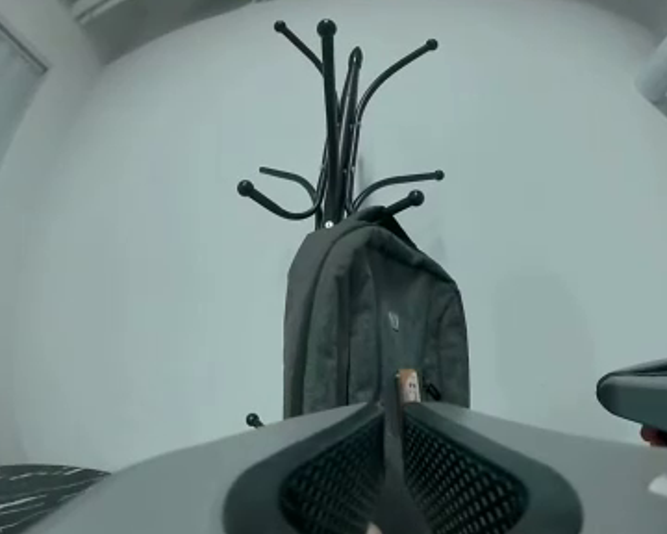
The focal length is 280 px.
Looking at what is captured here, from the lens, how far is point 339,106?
45.8 centimetres

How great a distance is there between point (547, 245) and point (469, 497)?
0.685 metres

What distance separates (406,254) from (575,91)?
0.932 metres

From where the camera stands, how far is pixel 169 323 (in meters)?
0.728

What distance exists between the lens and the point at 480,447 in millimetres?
60

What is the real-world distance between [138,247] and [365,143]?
75.6cm

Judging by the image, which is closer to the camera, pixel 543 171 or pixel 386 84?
pixel 543 171

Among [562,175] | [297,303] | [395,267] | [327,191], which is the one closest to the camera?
[297,303]

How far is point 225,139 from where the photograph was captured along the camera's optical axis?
85.0cm

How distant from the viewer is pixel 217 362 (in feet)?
2.182

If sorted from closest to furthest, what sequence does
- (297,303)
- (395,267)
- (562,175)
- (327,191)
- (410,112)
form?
(297,303) < (395,267) < (327,191) < (562,175) < (410,112)

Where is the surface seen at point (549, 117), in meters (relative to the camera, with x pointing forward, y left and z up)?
(0.616, -0.621, 0.462)

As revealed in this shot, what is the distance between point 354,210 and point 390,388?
0.264 m

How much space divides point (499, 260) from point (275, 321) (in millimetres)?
540

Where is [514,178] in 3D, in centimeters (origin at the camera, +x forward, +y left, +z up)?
(60.2, -45.5, 23.4)

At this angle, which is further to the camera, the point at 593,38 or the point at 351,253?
the point at 593,38

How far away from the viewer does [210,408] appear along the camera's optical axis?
643 millimetres

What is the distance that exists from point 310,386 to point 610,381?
20.0cm

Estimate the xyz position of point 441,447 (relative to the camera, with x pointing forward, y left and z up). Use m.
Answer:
(0.074, -0.032, -0.058)

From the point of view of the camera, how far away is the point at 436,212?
631 millimetres

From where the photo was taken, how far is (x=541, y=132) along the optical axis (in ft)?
2.004

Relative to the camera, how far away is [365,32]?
34.06 inches

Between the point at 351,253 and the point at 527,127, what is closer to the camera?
the point at 351,253
